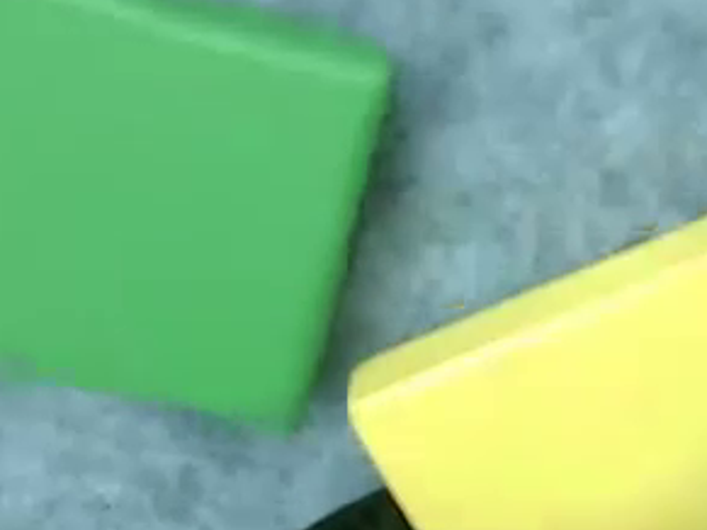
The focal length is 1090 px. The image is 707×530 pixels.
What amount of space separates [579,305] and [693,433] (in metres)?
0.02

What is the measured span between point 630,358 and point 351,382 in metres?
0.03

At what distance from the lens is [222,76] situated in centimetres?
8.4

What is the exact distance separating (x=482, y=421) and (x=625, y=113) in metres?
0.03

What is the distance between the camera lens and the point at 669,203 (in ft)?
0.32

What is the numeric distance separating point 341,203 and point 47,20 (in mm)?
25

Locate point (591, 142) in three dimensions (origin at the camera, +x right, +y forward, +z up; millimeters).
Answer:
(21, 97, 11)

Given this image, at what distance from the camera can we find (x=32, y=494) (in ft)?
0.39

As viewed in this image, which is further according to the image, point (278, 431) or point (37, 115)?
point (278, 431)

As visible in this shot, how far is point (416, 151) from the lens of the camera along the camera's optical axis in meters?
0.10

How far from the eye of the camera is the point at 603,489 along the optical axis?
0.324 ft

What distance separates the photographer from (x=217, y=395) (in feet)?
0.32

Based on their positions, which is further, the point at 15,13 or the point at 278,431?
the point at 278,431

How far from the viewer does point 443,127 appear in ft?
0.32

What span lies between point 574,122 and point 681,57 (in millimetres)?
11

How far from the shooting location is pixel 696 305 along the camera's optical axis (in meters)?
0.09

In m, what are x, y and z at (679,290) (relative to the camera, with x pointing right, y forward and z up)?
(0.028, 0.092, -0.002)

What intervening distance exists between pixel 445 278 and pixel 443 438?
1.6 centimetres

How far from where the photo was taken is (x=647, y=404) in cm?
9.6

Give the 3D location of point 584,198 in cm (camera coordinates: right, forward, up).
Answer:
(2.1, 9.9, 0.6)
